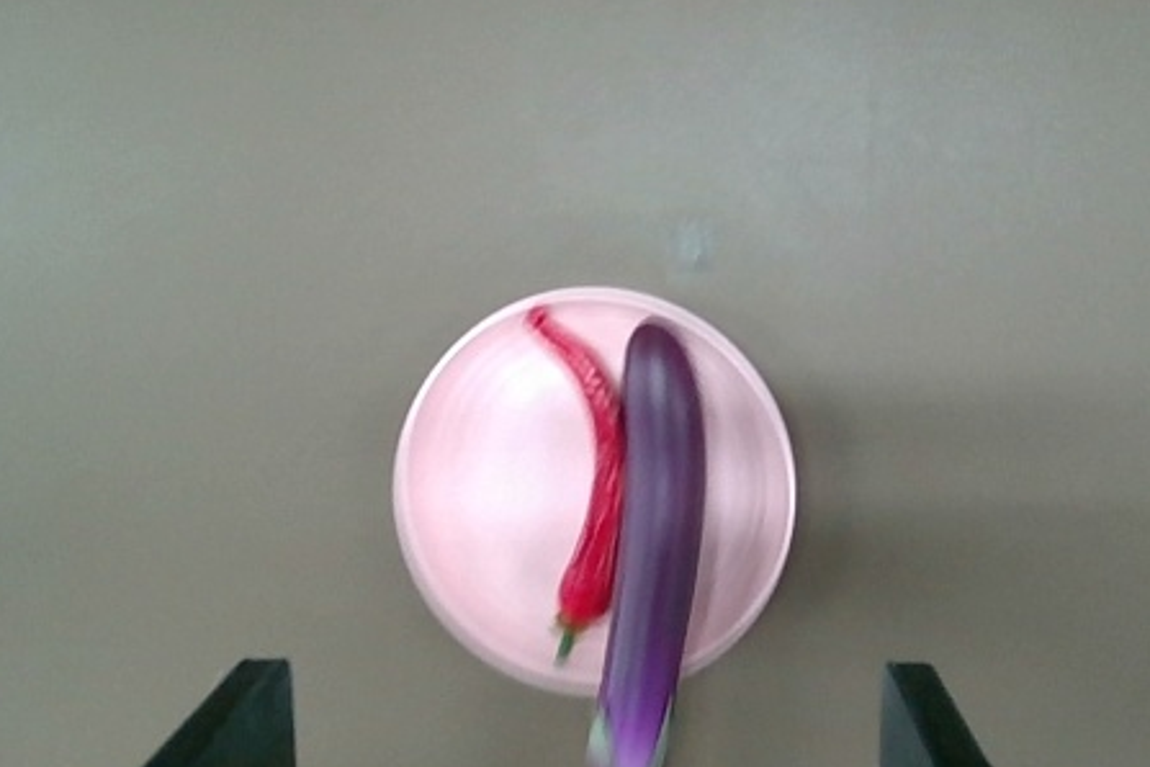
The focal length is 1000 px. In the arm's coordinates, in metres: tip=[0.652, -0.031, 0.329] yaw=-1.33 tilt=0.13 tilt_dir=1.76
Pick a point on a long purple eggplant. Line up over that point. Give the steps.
Long purple eggplant: at (659, 541)
Where the gripper would land: (718, 379)
Offset right in the image ≈ -0.023 m
Offset up in the image ≈ -0.065 m
Image right, in the arm's axes = (cos(yaw), sin(yaw)) = (cos(-1.33), sin(-1.33)) = (0.238, -0.971)
Image up, in the arm's axes = (-sin(yaw), cos(yaw)) = (0.971, 0.238)
Move = offset right · image right + offset up · image up = -0.023 · (0.238, -0.971) + (-0.065) · (0.971, 0.238) = (-0.069, 0.007) m
New position = tip + move = (0.652, -0.031) + (-0.069, 0.007) = (0.583, -0.024) m
Distance to move = √((-0.069)² + 0.007²) = 0.069 m
Lined up to begin with (within 0.02 m)? 0.069 ≥ 0.02, so no
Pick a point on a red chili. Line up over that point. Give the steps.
Red chili: at (590, 572)
Where the gripper would land: (718, 379)
Offset right in the image ≈ -0.062 m
Offset up in the image ≈ -0.093 m
Image right, in the arm's axes = (cos(yaw), sin(yaw)) = (cos(-1.33), sin(-1.33)) = (0.238, -0.971)
Image up, in the arm's axes = (-sin(yaw), cos(yaw)) = (0.971, 0.238)
Move = offset right · image right + offset up · image up = -0.062 · (0.238, -0.971) + (-0.093) · (0.971, 0.238) = (-0.105, 0.038) m
New position = tip + move = (0.652, -0.031) + (-0.105, 0.038) = (0.547, 0.007) m
Distance to move = √((-0.105)² + 0.038²) = 0.112 m
Lined up to begin with (within 0.02 m)? 0.112 ≥ 0.02, so no
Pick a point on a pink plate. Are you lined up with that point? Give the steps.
Pink plate: at (495, 462)
Where the gripper would land: (718, 379)
Offset right in the image ≈ -0.115 m
Offset up in the image ≈ -0.043 m
Image right, in the arm's axes = (cos(yaw), sin(yaw)) = (cos(-1.33), sin(-1.33)) = (0.238, -0.971)
Image up, in the arm's axes = (-sin(yaw), cos(yaw)) = (0.971, 0.238)
Move = offset right · image right + offset up · image up = -0.115 · (0.238, -0.971) + (-0.043) · (0.971, 0.238) = (-0.069, 0.101) m
New position = tip + move = (0.652, -0.031) + (-0.069, 0.101) = (0.583, 0.070) m
Distance to move = √((-0.069)² + 0.101²) = 0.122 m
Lined up (within 0.02 m)? 0.122 ≥ 0.02, so no
